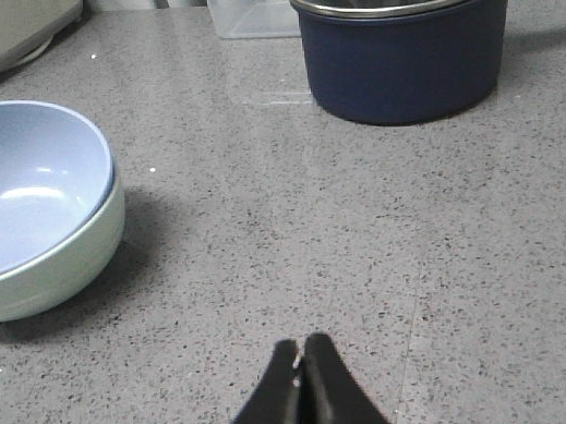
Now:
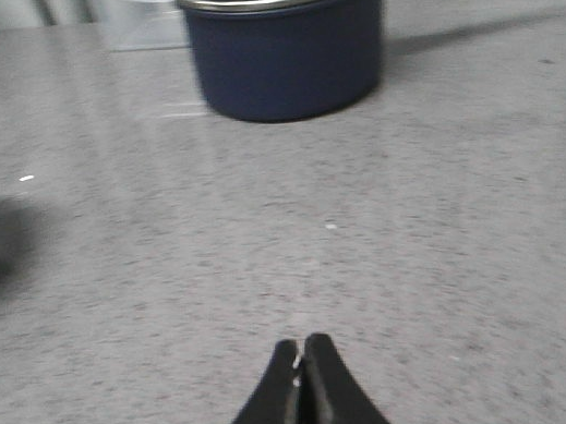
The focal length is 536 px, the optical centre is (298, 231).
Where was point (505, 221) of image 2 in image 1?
out of view
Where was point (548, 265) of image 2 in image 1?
out of view
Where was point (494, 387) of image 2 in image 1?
out of view
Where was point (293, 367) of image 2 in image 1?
on the gripper
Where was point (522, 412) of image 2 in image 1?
out of view
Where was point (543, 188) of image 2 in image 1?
out of view
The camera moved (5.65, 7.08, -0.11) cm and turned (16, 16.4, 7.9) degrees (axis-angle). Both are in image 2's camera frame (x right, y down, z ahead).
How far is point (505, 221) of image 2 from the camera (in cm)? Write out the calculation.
In image 1: out of view, so can't triangulate
Depth ≈ 29.8 cm
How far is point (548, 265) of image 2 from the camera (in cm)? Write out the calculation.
In image 1: out of view, so can't triangulate
Depth ≈ 26.2 cm
